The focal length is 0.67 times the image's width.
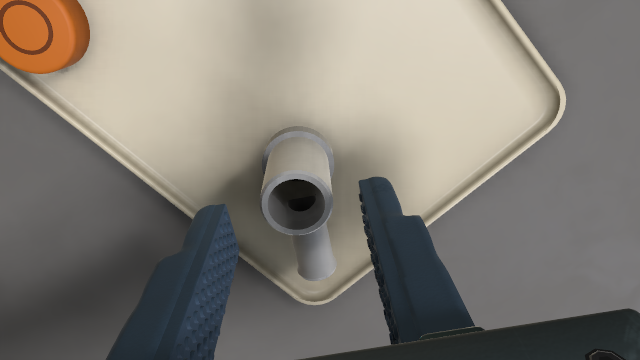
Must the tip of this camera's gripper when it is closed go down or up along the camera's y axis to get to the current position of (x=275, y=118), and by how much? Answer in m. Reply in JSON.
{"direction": "up", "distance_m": 0.039}

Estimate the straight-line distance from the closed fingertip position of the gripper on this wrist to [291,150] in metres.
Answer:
0.03

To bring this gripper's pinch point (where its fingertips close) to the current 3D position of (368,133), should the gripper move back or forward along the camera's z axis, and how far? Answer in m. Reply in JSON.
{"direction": "forward", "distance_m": 0.042}

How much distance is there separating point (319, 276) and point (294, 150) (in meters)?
0.06

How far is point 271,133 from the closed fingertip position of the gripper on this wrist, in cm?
5.4

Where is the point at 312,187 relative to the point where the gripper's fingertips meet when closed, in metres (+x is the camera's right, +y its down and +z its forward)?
(0.005, -0.009, 0.039)

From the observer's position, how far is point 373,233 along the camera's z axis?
0.12m

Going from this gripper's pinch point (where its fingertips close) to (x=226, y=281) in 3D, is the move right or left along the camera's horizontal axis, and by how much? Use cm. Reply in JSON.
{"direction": "left", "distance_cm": 2.0}

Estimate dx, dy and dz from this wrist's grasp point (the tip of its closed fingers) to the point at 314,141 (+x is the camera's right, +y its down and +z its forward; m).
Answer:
(0.006, -0.029, 0.035)

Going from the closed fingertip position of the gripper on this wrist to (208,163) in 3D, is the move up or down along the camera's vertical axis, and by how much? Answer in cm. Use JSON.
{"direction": "up", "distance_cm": 2.0}

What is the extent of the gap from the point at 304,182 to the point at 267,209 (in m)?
0.04

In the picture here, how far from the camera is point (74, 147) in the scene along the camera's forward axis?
0.20 metres

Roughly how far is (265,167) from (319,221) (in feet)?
0.14

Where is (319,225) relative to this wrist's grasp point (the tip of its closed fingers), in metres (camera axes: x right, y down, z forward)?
(0.008, 0.004, 0.010)

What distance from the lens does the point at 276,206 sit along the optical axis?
0.17 meters

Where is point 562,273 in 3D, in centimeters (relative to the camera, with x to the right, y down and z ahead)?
(13.1, 5.1, 23.4)

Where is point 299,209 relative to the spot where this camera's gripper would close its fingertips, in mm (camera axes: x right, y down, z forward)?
(-1, 0, 36)

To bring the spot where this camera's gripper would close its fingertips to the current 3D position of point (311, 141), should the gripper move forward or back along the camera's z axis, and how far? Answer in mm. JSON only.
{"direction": "forward", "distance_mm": 33}

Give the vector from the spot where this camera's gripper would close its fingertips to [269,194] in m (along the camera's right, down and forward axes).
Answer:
(-0.010, -0.007, 0.004)

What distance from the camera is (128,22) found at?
0.17 metres
